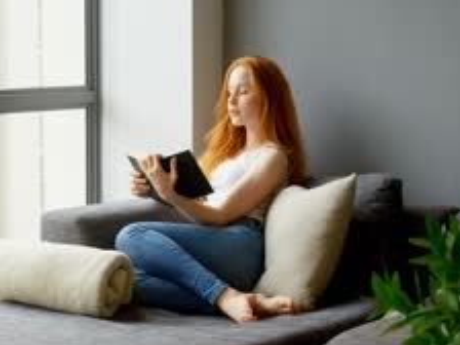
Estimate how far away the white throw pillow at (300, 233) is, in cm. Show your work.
Opposite edges: (336, 177), (302, 309)
Physical size ~ 38.9 cm
Size in the image = sqrt((336 - 302)**2 + (309 - 177)**2) = 136 px
Focal length ~ 1390 px
Distance = focal length * physical size / size in the image = 1390 * 38.9 / 136 = 397.6 cm
